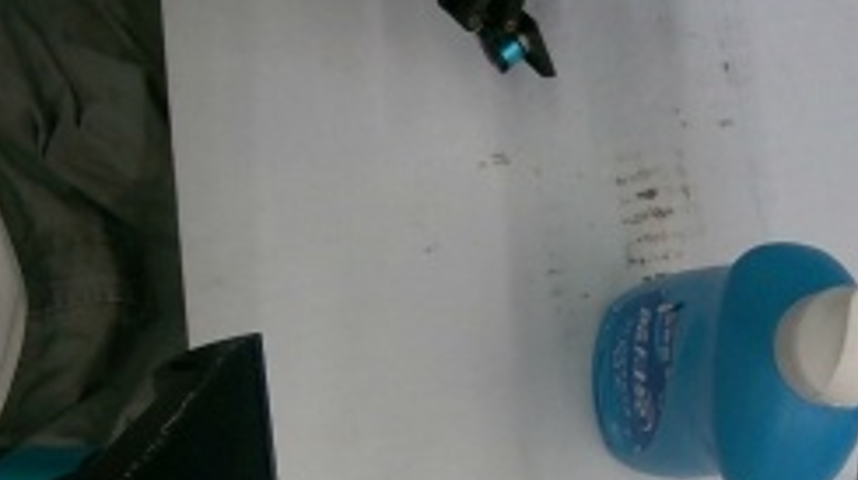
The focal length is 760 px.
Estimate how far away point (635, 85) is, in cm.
41.0
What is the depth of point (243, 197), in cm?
38.1
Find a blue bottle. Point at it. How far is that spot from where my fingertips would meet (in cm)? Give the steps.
Where the fingertips would meet: pixel (545, 373), depth: about 11.2 cm
Blue bottle: pixel (737, 348), depth: about 23.1 cm
Forward = object depth - fingertip depth = 23.1 - 11.2 = 11.9 cm
Right of the fingertips: about 6.8 cm
Down from the fingertips: about 0.0 cm
Straight-line distance = sqrt(forward^2 + right^2 + down^2) = sqrt(11.9^2 + 6.8^2 + 0.0^2) = 13.7 cm
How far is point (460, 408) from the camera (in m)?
0.383
